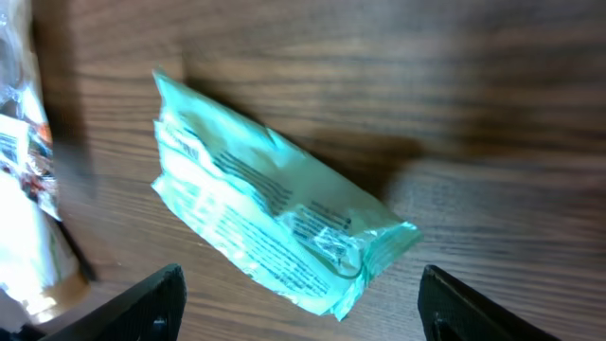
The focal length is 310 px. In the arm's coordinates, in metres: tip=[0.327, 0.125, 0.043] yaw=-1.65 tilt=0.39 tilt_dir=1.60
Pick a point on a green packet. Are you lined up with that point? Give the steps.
Green packet: pixel (306, 232)
Where the gripper would land: (323, 238)
Gap right in the picture ≈ -0.006 m
Gap up in the picture ≈ 0.001 m
Picture right, in the arm's axes = (cos(yaw), sin(yaw)) = (cos(-1.65), sin(-1.65)) = (-0.079, -0.997)
Picture up, in the arm's axes = (-sin(yaw), cos(yaw)) = (0.997, -0.079)
Move = gap right × picture right + gap up × picture up = -0.006 × (-0.079, -0.997) + 0.001 × (0.997, -0.079) = (0.001, 0.006) m
Goal = tip + move = (0.327, 0.125) + (0.001, 0.006) = (0.328, 0.131) m
Length of the move = √(0.001² + 0.006²) = 0.006 m
Lined up (within 0.02 m)? 0.006 < 0.02, so yes
